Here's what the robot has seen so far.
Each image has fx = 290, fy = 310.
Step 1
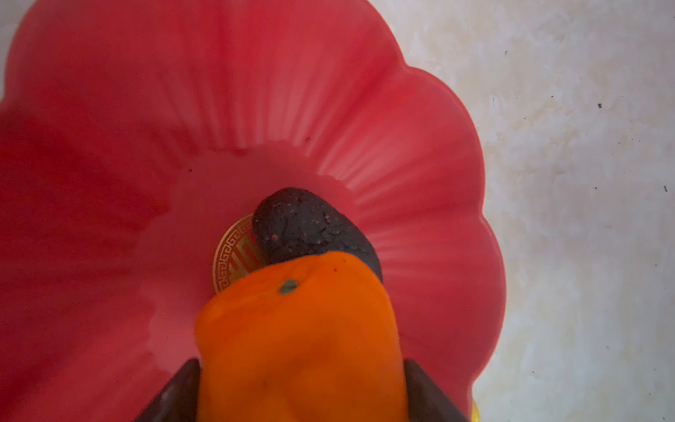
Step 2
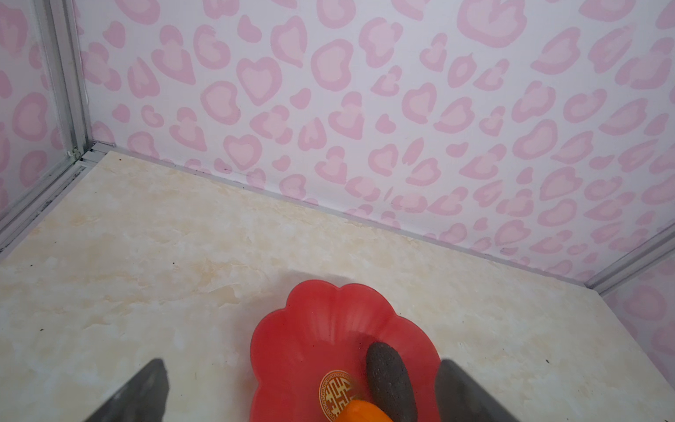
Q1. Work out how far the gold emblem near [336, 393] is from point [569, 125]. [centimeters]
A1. It comes to 56.3 cm.

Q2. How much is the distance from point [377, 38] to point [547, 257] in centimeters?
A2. Looks like 64.1 cm.

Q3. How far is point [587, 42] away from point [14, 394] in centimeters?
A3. roughly 80.8 cm

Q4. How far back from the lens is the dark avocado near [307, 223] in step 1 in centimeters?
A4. Maybe 12.7 cm.

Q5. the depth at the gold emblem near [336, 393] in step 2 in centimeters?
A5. 36.3 cm.

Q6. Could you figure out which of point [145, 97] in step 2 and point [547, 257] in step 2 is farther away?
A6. My answer is point [547, 257] in step 2.

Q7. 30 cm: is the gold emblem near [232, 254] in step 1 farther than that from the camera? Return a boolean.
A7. False

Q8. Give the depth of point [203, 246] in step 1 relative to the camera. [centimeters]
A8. 14.6 cm from the camera.

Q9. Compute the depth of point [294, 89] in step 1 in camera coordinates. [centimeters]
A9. Around 15.2 cm.

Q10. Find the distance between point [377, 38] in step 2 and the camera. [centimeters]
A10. Depth: 45.1 cm.

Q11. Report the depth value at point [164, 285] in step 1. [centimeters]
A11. The depth is 13.5 cm.

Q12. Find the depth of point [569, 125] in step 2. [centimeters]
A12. Roughly 56.3 cm from the viewpoint.

